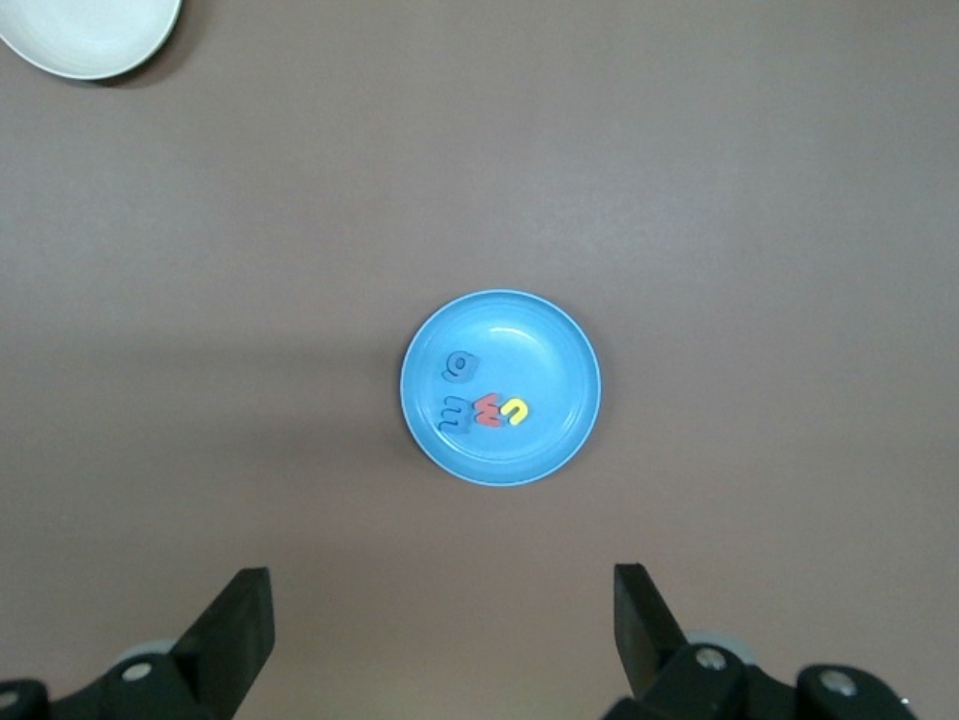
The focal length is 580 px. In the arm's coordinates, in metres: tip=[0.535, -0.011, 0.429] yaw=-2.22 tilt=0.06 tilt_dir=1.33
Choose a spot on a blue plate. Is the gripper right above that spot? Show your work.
Blue plate: pixel (501, 368)
Where the gripper would land: (489, 363)
Error right in the picture ~ 0.012 m
Error up in the picture ~ -0.005 m
Picture right, in the arm's axes = (cos(yaw), sin(yaw)) = (cos(-2.22), sin(-2.22)) = (-0.605, -0.797)
Picture up, in the arm's axes = (-sin(yaw), cos(yaw)) = (0.797, -0.605)
Move = error right * picture right + error up * picture up = 0.012 * (-0.605, -0.797) + (-0.005) * (0.797, -0.605) = (-0.011, -0.007) m
New position = tip + move = (0.535, -0.011) + (-0.011, -0.007) = (0.524, -0.018) m
Distance to move = sqrt((-0.011)**2 + (-0.007)**2) = 0.013 m
Lined up (within 0.02 m)? 0.013 < 0.02, so yes
